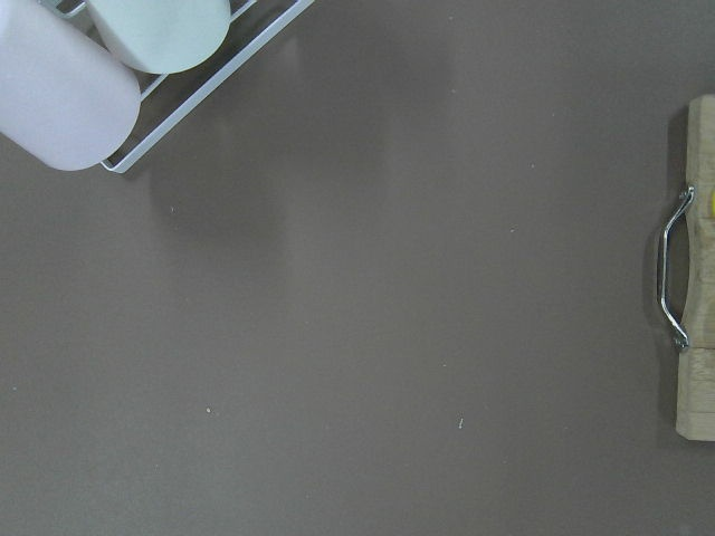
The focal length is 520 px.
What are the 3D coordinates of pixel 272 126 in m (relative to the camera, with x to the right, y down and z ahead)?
(-0.063, -0.107, 0.383)

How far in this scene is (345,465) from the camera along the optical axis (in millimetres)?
388

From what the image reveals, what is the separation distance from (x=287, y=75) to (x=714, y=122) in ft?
0.980

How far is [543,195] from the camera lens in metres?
0.375

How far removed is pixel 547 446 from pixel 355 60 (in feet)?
1.032

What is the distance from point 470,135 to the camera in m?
0.376

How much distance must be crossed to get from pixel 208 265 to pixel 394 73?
0.646 feet

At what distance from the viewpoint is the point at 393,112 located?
37.8 cm

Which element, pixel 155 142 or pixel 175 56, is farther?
pixel 155 142

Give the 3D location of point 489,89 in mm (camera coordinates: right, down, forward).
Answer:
(95, -131, 374)

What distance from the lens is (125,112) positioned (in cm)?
29.0

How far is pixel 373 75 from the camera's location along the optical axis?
378 mm

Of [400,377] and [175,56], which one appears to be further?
[400,377]

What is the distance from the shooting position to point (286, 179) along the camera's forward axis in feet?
1.260

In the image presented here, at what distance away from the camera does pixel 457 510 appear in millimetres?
385

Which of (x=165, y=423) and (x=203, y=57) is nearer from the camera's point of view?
(x=203, y=57)

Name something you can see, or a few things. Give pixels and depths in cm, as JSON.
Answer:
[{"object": "cup rack", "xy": [212, 86], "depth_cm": 38.0}]

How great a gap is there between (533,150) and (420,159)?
81mm
